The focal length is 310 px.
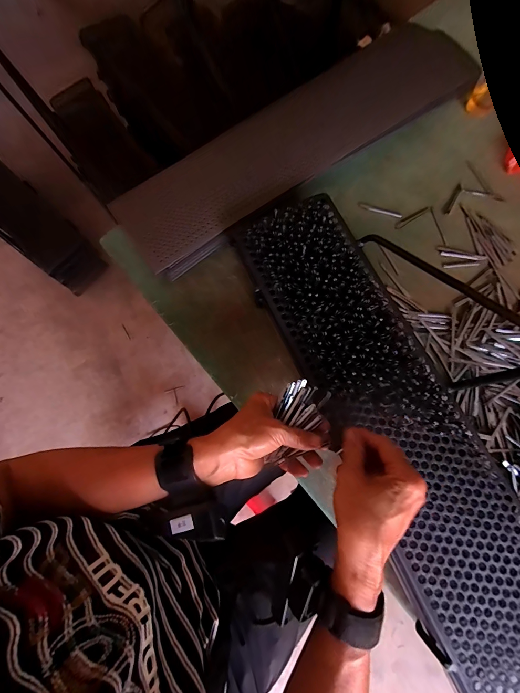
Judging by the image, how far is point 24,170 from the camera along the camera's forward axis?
46.79 inches

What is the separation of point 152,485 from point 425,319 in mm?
415

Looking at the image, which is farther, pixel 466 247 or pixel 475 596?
pixel 466 247

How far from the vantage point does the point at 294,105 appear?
49.9 centimetres

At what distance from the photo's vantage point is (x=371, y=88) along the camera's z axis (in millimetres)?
507

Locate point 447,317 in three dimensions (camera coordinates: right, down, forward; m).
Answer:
(0.272, -0.042, 0.451)

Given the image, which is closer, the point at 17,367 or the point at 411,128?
the point at 411,128

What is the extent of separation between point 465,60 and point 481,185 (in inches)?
8.49

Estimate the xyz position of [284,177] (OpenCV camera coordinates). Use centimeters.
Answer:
(3.8, -25.8, 47.3)

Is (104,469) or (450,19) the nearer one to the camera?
(104,469)

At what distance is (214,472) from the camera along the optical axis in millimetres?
291

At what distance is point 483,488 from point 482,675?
162 millimetres

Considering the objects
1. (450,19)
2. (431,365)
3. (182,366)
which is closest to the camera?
(431,365)

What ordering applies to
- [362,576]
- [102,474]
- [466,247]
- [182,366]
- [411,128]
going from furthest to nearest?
[182,366] → [411,128] → [466,247] → [102,474] → [362,576]

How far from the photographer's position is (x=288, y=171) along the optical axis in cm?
47.8

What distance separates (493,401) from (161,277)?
49.6 cm

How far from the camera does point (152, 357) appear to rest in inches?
41.03

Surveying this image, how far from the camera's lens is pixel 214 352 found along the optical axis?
443 mm

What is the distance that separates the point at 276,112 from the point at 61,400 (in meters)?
0.996

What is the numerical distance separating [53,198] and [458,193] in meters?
1.397

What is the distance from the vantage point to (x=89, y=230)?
127.9 cm

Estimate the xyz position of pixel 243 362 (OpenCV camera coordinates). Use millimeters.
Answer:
(-23, 23, 440)

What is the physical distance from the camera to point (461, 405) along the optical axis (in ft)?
1.375
